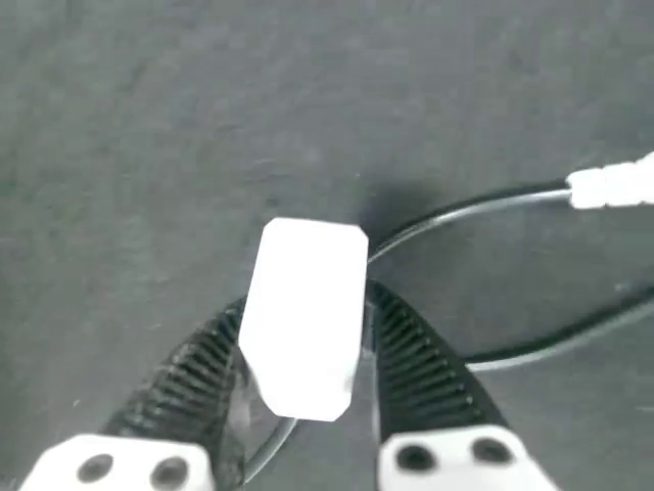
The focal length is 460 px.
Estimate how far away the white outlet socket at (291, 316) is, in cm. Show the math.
Physical size: about 2.8 cm
Endpoints: (245, 311), (362, 326)
Apparent size = sqrt((362 - 245)^2 + (326 - 311)^2) = 118 px
Depth = focal length * physical size / apparent size = 460 * 2.8 / 118 = 10.9 cm
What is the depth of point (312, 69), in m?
0.111
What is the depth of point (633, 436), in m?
0.167
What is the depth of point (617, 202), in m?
0.122
